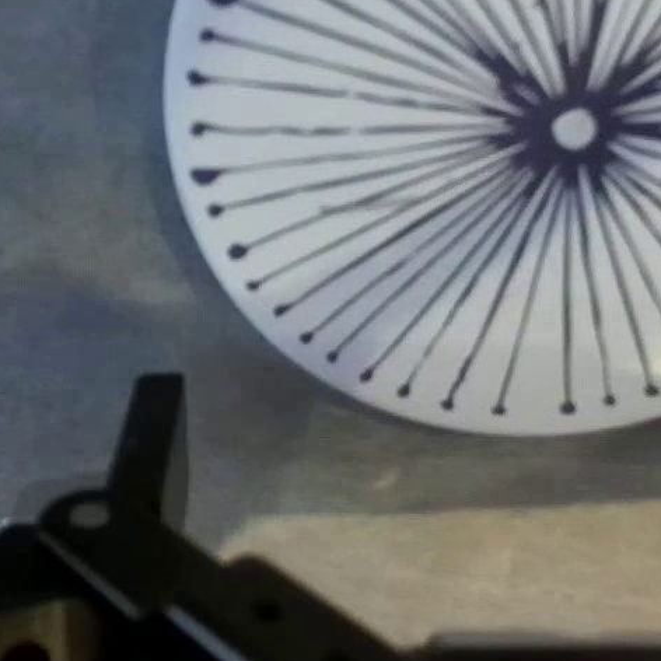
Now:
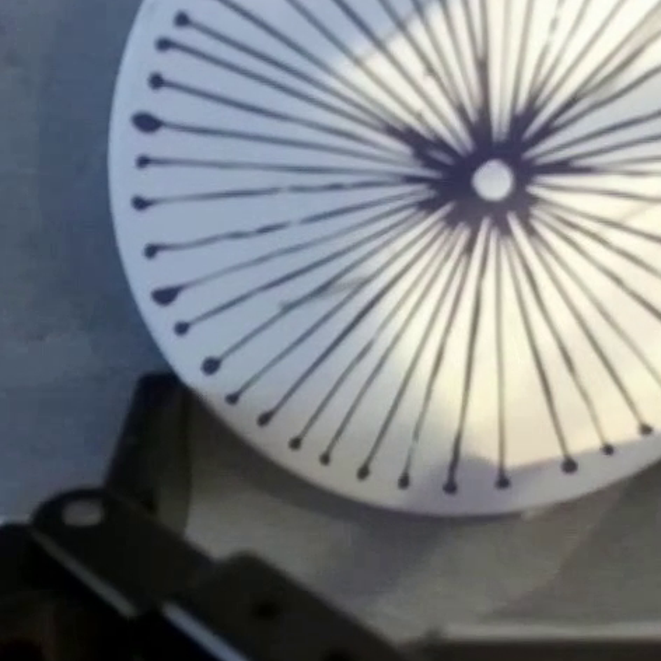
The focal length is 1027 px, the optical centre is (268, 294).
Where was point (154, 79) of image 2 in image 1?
moved
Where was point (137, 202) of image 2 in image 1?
moved
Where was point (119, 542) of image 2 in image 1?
on the gripper
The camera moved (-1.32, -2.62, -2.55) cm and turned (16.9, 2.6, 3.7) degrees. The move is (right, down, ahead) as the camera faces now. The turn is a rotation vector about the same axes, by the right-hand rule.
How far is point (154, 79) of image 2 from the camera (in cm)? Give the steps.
Match in image 1: it moved, so can't triangulate
Estimated depth ≈ 13.5 cm
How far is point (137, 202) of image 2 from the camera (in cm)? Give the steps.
Match in image 1: it moved, so can't triangulate
Estimated depth ≈ 13.9 cm
